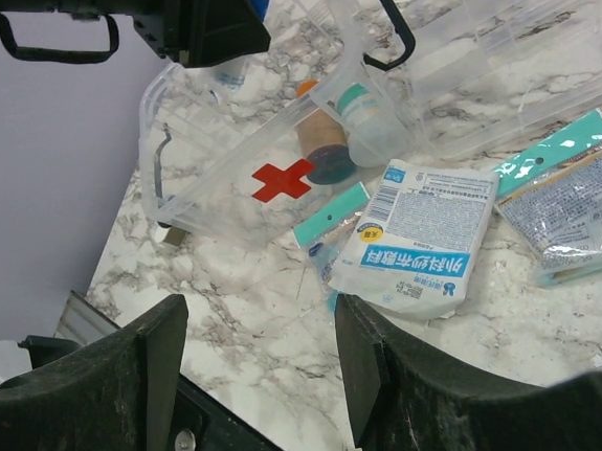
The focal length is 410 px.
In the camera image, which side of the teal pack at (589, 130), right or left, is the one nearer the gripper?
Answer:
Left
If you trim the photo inward from its left edge, which gets cut off first, the red cross or the white bottle at (378, 139)?
Answer:
The red cross
If the white bottle at (378, 139) tows the teal pack behind it, which way is the pair heading in the image, left or right?
Answer:
Left
